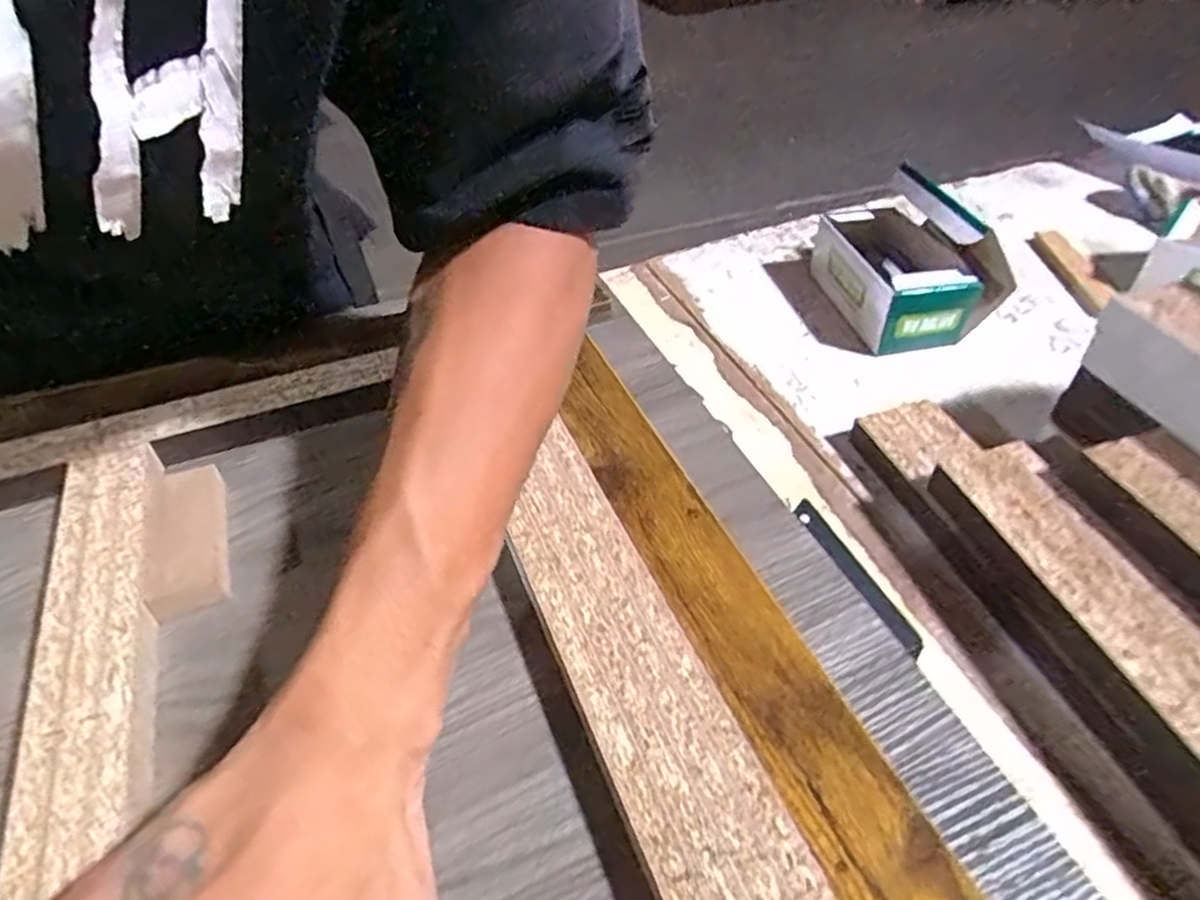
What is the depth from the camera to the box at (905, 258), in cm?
49.9
